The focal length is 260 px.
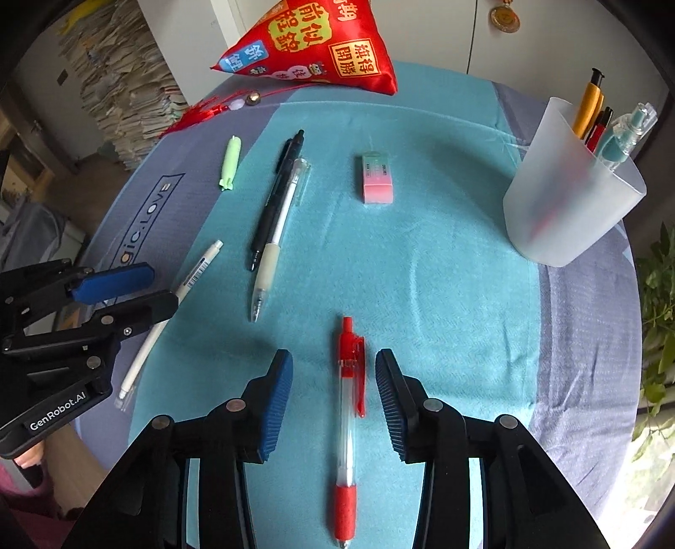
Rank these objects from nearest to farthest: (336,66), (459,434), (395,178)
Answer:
(459,434) < (395,178) < (336,66)

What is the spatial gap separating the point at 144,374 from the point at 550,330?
0.907ft

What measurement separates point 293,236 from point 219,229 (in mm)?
61

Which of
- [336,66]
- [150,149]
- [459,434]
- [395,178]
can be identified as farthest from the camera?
[150,149]

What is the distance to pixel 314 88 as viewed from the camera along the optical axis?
0.244m

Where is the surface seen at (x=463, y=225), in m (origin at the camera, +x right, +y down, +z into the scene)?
(0.087, -0.043, 0.157)

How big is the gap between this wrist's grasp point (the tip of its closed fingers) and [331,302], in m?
0.034

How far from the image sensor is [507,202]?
0.494ft

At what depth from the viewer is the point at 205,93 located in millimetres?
518

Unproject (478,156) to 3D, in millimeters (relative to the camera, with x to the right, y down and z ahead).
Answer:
(124, -114, 178)

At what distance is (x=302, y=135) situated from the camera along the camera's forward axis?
201 mm

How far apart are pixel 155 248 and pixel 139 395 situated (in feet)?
0.391

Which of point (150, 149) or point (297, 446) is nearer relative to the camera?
point (297, 446)

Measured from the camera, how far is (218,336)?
0.146 meters

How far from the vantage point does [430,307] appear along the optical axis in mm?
139

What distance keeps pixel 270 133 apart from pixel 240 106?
3.91 inches

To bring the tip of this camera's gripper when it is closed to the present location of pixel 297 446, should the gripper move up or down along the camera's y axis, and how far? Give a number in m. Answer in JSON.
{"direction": "down", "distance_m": 0.047}

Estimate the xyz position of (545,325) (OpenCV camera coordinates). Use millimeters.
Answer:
(133, 23, 124)

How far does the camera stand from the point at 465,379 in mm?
121

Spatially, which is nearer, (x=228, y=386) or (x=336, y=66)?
(x=228, y=386)

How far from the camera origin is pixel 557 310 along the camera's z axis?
12.6 cm

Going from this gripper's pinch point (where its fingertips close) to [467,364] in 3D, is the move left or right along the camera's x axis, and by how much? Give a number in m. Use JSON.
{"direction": "right", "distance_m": 0.071}

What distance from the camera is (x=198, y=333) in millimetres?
148

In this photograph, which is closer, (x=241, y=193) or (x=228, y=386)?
(x=228, y=386)

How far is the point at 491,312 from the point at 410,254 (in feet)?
0.199

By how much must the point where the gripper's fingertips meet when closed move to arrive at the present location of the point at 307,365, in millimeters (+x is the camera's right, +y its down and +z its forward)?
(-16, 4, 6)

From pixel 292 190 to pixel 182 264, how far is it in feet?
0.325
